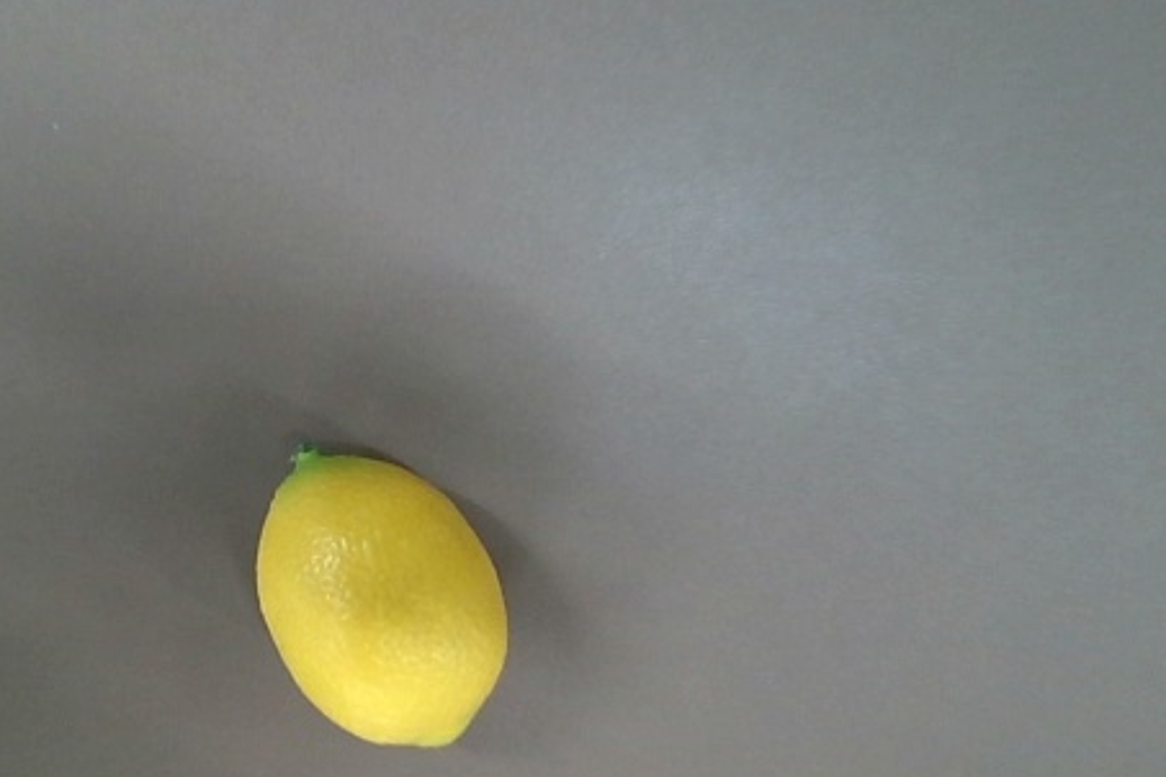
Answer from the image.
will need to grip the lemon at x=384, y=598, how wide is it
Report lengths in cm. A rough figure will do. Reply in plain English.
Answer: Close to 8cm.
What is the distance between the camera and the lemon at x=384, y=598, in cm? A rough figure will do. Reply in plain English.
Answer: Looks like 26cm.
